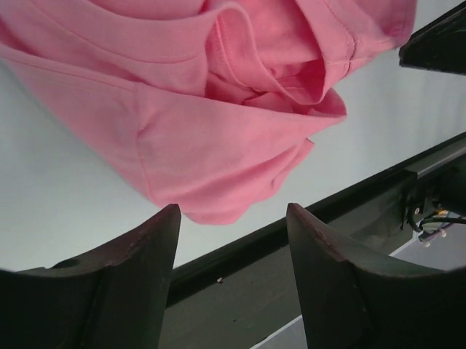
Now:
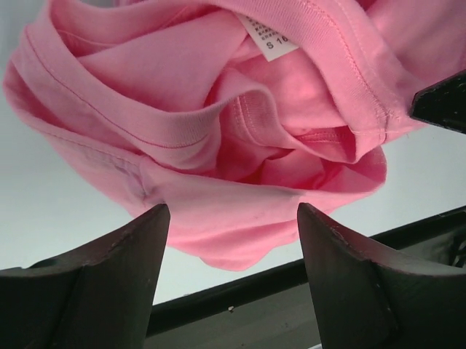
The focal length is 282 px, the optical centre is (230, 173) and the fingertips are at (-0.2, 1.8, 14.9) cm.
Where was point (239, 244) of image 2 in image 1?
[227, 192]
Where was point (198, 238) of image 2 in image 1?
[189, 187]
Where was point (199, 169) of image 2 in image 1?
[193, 91]
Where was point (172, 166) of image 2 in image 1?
[169, 87]
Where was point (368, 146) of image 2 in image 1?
[333, 80]
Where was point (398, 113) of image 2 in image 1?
[364, 39]
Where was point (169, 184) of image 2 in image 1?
[164, 111]
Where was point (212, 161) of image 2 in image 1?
[202, 88]
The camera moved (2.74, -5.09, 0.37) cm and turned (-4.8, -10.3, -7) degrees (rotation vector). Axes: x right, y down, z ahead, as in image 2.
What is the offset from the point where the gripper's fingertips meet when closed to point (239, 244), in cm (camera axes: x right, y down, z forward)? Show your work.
Match in image 1: (227, 192)
Lens distortion: small
With the camera's turn undone = (227, 192) rotated by (4.8, 10.3, 7) degrees = (277, 171)
Disparity in y = 171 - 244 = -73 px
Pixels from centre = 171 - 173 = -2 px
Depth = (focal length * move down - pixels from centre * move ahead) / disparity = (282 * (-5.09) - (-2) * 0.37) / (-73) = (-1435.38 - (-0.74)) / (-73) = -1434.64 / (-73) = 19.7 cm
Right of the camera = (x - centre x) * depth / focal length = (239 - 230) * 19.7 / 282 = 0.6 cm
Down from the camera = (y - centre y) * depth / focal length = (244 - 173) * 19.7 / 282 = 5.0 cm
From the fingertips = (right, down, depth) - fingertips = (0.6, 5.0, 19.7) - (-0.2, 1.8, 14.9) = (0.8, 3.2, 4.8) cm
Between the fingers? no
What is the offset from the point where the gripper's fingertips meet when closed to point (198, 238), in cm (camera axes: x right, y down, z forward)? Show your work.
Match in image 1: (189, 187)
Lens distortion: small
With the camera's turn undone = (189, 187) rotated by (4.8, 10.3, 7) degrees = (240, 161)
Disparity in y = 161 - 238 = -77 px
Pixels from centre = 161 - 173 = -12 px
Depth = (focal length * move down - pixels from centre * move ahead) / disparity = (282 * (-5.09) - (-12) * 0.37) / (-77) = (-1435.38 - (-4.44)) / (-77) = -1430.94 / (-77) = 18.6 cm
Right of the camera = (x - centre x) * depth / focal length = (198 - 230) * 18.6 / 282 = -2.1 cm
Down from the camera = (y - centre y) * depth / focal length = (238 - 173) * 18.6 / 282 = 4.3 cm
From the fingertips = (right, down, depth) - fingertips = (-2.1, 4.3, 18.6) - (-0.2, 1.8, 14.9) = (-1.9, 2.5, 3.7) cm
Between the fingers? no
